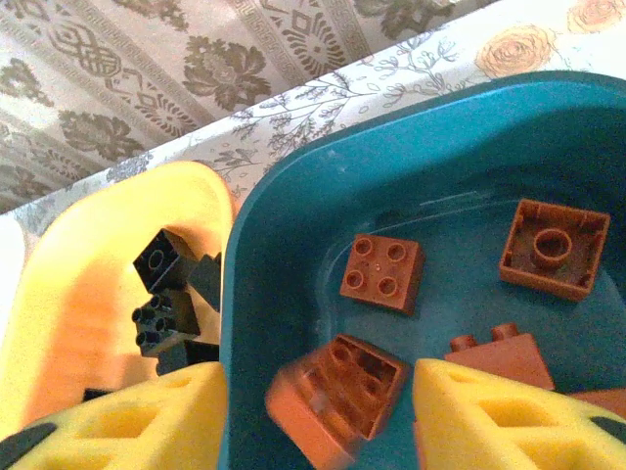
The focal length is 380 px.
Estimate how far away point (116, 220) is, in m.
0.247
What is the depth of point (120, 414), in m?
0.071
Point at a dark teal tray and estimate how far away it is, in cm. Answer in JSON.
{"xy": [435, 173], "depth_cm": 17.5}
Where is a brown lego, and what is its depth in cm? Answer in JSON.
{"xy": [555, 244], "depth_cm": 15.3}
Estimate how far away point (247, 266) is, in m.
0.165
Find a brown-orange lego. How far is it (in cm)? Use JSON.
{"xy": [331, 418], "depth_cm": 14.3}
